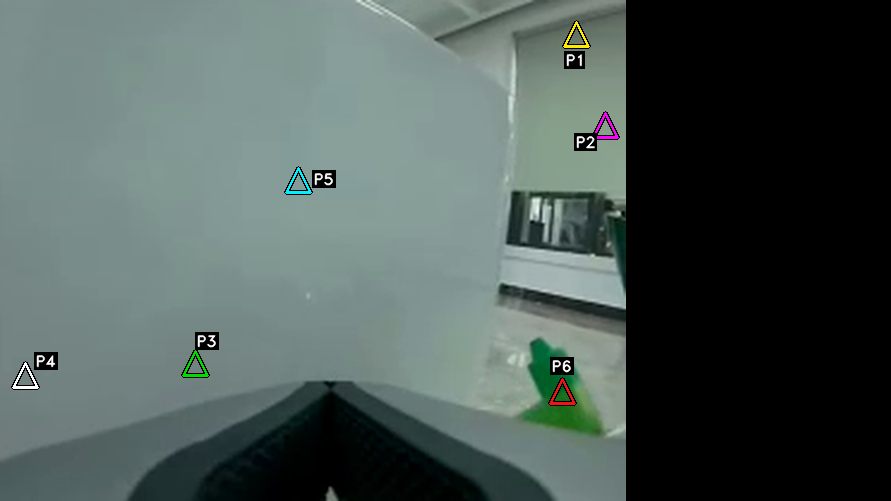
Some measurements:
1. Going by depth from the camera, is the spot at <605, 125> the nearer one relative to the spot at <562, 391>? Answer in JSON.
{"answer": false}
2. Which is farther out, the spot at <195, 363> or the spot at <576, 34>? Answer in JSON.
{"answer": "spot at <576, 34>"}
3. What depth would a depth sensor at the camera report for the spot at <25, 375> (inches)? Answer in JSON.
{"answer_in": 7}
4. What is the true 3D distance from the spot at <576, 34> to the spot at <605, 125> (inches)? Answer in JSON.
{"answer_in": 38}
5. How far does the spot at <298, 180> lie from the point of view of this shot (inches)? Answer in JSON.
{"answer_in": 9}
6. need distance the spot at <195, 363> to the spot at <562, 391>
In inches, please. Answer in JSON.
{"answer_in": 10}
